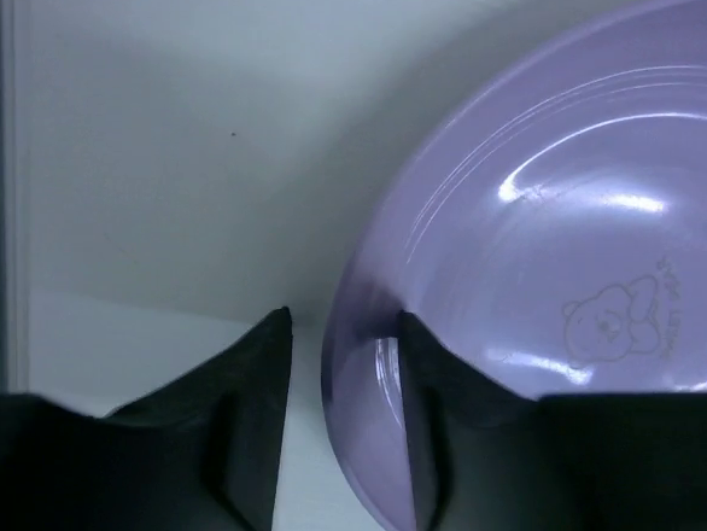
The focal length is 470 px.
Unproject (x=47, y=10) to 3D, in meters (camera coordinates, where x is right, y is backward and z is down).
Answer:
(-0.075, -0.118, -0.063)

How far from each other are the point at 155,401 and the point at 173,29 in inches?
3.67

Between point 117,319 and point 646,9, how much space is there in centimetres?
16.9

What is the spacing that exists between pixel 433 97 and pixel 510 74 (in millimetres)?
22

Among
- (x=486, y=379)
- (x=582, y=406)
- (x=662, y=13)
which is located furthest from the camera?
(x=662, y=13)

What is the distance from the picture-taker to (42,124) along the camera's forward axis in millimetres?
128

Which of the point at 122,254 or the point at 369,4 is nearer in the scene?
the point at 369,4

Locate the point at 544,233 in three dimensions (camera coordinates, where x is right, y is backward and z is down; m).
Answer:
(0.055, -0.134, -0.009)

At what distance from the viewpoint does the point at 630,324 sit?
0.144 m

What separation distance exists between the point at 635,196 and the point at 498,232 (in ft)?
0.131

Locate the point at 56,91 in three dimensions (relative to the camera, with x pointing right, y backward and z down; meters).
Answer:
(-0.078, -0.125, -0.046)

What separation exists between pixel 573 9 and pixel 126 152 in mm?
126

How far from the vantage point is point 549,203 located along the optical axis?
0.132m

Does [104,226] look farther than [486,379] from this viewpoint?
Yes

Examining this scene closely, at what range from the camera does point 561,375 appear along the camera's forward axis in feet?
0.491

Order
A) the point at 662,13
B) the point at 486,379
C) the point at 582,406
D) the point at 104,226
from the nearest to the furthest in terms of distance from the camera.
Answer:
the point at 582,406, the point at 486,379, the point at 662,13, the point at 104,226

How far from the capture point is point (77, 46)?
12.1cm

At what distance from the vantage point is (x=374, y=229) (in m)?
0.130

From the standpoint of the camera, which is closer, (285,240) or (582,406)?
(582,406)

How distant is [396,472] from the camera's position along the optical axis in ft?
0.525

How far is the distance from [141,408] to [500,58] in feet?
0.387

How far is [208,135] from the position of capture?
0.427ft

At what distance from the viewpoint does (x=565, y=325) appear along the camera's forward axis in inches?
5.66
